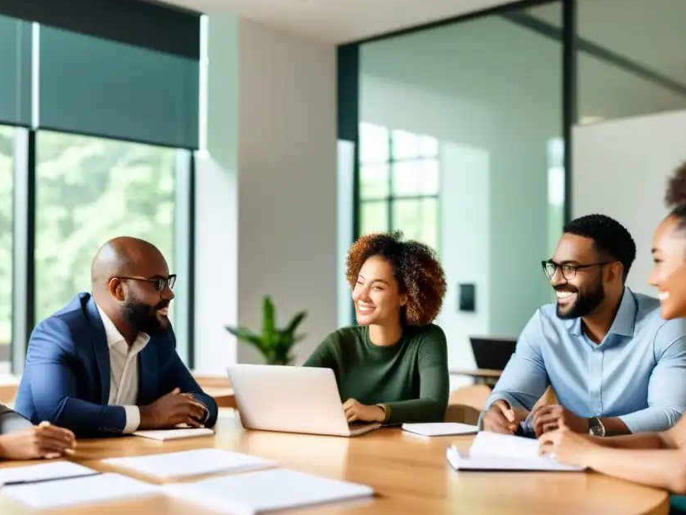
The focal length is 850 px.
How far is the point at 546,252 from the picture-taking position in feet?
19.1

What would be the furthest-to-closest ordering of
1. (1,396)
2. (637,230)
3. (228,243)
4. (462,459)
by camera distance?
(228,243)
(637,230)
(1,396)
(462,459)

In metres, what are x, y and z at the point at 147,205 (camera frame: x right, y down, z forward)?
(-1.45, -0.38, 6.35)

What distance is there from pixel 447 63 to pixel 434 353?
408 cm

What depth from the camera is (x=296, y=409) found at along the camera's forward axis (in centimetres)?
239

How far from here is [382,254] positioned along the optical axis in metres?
3.06

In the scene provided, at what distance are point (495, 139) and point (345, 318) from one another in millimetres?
2079

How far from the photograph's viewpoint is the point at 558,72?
5.87 metres

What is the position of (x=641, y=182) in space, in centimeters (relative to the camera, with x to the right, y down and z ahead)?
(189, -47, 539)

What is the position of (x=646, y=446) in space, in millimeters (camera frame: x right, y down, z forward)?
(688, 428, 1918)

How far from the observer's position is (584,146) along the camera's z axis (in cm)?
569

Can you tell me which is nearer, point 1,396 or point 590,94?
point 1,396

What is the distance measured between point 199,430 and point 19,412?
21.7 inches

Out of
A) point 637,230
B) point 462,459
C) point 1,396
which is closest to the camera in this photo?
point 462,459

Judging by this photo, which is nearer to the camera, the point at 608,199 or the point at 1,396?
the point at 1,396

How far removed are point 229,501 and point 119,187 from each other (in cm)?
494

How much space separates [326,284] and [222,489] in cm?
544

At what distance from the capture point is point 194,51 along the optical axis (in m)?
6.49

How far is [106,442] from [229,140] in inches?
171

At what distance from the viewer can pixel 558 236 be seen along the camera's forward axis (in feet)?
18.9

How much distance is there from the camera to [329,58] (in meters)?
7.08

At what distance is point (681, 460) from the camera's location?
1.61m
